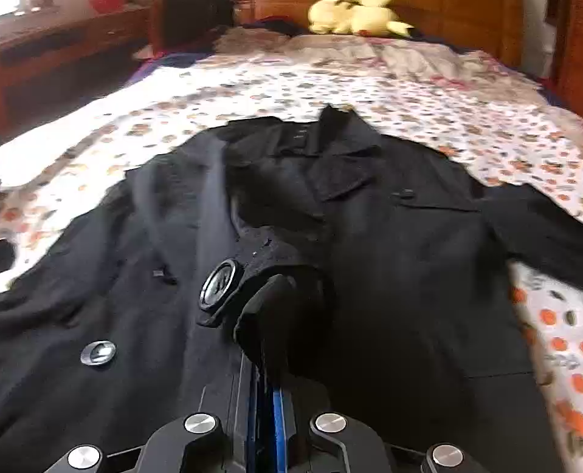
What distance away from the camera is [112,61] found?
1.51 meters

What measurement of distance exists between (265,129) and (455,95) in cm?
65.3

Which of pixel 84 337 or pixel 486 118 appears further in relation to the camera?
pixel 486 118

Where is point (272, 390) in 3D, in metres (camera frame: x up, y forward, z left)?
(-0.039, 0.090, 0.004)

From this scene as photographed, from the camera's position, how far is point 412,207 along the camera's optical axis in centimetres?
42.1

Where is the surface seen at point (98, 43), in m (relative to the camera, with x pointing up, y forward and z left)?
(0.924, 1.412, 0.879)

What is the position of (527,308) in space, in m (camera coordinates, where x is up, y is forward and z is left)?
(-0.066, 0.308, -0.232)

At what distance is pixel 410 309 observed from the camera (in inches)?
10.63

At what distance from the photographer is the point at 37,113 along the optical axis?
118.1 cm

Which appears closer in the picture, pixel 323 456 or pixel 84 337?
pixel 323 456

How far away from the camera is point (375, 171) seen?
1.598ft

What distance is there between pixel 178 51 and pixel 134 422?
1425 mm

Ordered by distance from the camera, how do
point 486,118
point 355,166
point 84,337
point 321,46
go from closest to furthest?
point 84,337, point 355,166, point 486,118, point 321,46

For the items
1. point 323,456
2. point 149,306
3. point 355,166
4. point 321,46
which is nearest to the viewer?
point 323,456

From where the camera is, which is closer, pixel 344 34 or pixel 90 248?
pixel 90 248

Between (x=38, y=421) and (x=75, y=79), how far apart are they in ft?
5.28

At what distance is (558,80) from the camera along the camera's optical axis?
3.934 ft

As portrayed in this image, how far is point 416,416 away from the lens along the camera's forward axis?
0.637 ft

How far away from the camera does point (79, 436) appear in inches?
6.95

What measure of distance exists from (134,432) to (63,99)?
1.57m

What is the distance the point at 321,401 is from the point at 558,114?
1.01m

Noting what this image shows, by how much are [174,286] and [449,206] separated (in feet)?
1.02

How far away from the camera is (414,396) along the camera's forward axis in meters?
0.21
